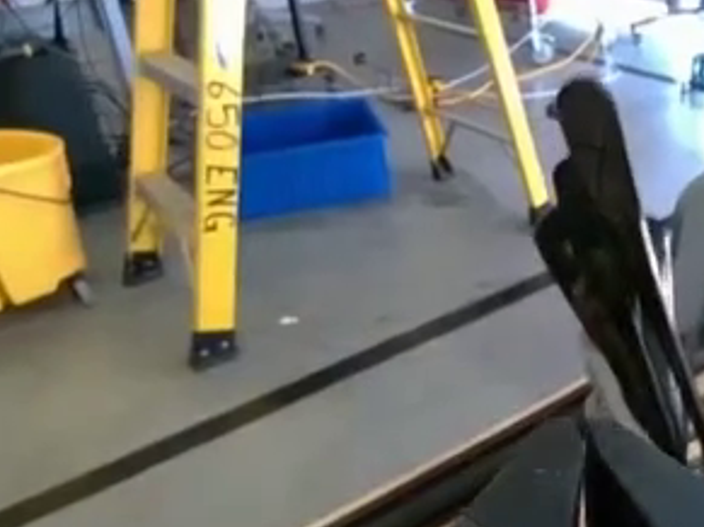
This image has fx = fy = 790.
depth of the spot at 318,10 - 390 centimeters
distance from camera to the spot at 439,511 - 37 centimeters
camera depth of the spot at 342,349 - 182 centimeters
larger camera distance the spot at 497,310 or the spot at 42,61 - the spot at 42,61
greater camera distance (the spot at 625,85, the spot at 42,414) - the spot at 625,85
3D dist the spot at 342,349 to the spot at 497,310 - 38 centimeters
